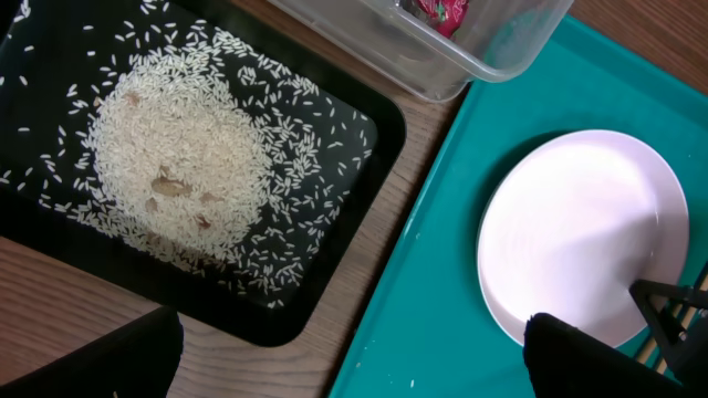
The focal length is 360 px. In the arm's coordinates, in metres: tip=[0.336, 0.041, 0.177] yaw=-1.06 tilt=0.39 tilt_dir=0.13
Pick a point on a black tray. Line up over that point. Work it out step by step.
Black tray: at (33, 226)
Where the gripper would land: (318, 221)
Offset right in the picture ≈ -0.189 m
Offset up in the picture ≈ 0.000 m
Picture right, in the arm's axes = (cos(yaw), sin(yaw)) = (cos(-1.06), sin(-1.06)) = (0.489, -0.872)
Picture up, in the arm's axes = (-sin(yaw), cos(yaw)) = (0.872, 0.489)
Move = offset right * picture right + offset up * picture up = -0.189 * (0.489, -0.872) + 0.000 * (0.872, 0.489) = (-0.092, 0.165) m
New position = tip + move = (0.336, 0.041) + (-0.092, 0.165) = (0.244, 0.206) m
Length of the move = sqrt((-0.092)^2 + 0.165^2) = 0.189 m
Lined up before moving (within 0.02 m)? 0.189 >= 0.02, so no
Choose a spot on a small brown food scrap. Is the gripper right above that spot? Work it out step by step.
Small brown food scrap: at (168, 187)
Where the gripper would land: (318, 221)
Offset right in the picture ≈ -0.105 m
Offset up in the picture ≈ 0.026 m
Picture right, in the arm's axes = (cos(yaw), sin(yaw)) = (cos(-1.06), sin(-1.06)) = (0.489, -0.872)
Picture up, in the arm's axes = (-sin(yaw), cos(yaw)) = (0.872, 0.489)
Move = offset right * picture right + offset up * picture up = -0.105 * (0.489, -0.872) + 0.026 * (0.872, 0.489) = (-0.029, 0.104) m
New position = tip + move = (0.336, 0.041) + (-0.029, 0.104) = (0.307, 0.145) m
Length of the move = sqrt((-0.029)^2 + 0.104^2) = 0.108 m
Lined up (within 0.02 m)? 0.108 >= 0.02, so no
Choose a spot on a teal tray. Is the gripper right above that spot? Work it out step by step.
Teal tray: at (431, 349)
Where the gripper would land: (318, 221)
Offset right in the picture ≈ 0.095 m
Offset up in the picture ≈ -0.111 m
Picture right, in the arm's axes = (cos(yaw), sin(yaw)) = (cos(-1.06), sin(-1.06)) = (0.489, -0.872)
Picture up, in the arm's axes = (-sin(yaw), cos(yaw)) = (0.872, 0.489)
Move = offset right * picture right + offset up * picture up = 0.095 * (0.489, -0.872) + (-0.111) * (0.872, 0.489) = (-0.050, -0.137) m
New position = tip + move = (0.336, 0.041) + (-0.050, -0.137) = (0.286, -0.096) m
Length of the move = sqrt((-0.050)^2 + (-0.137)^2) = 0.146 m
Lined up (within 0.02 m)? 0.146 >= 0.02, so no
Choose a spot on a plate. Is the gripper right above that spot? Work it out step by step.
Plate: at (583, 232)
Where the gripper would land: (318, 221)
Offset right in the picture ≈ 0.222 m
Offset up in the picture ≈ -0.012 m
Picture right, in the arm's axes = (cos(yaw), sin(yaw)) = (cos(-1.06), sin(-1.06)) = (0.489, -0.872)
Picture up, in the arm's axes = (-sin(yaw), cos(yaw)) = (0.872, 0.489)
Move = offset right * picture right + offset up * picture up = 0.222 * (0.489, -0.872) + (-0.012) * (0.872, 0.489) = (0.098, -0.199) m
New position = tip + move = (0.336, 0.041) + (0.098, -0.199) = (0.434, -0.158) m
Length of the move = sqrt(0.098^2 + (-0.199)^2) = 0.222 m
Lined up (within 0.02 m)? 0.222 >= 0.02, so no
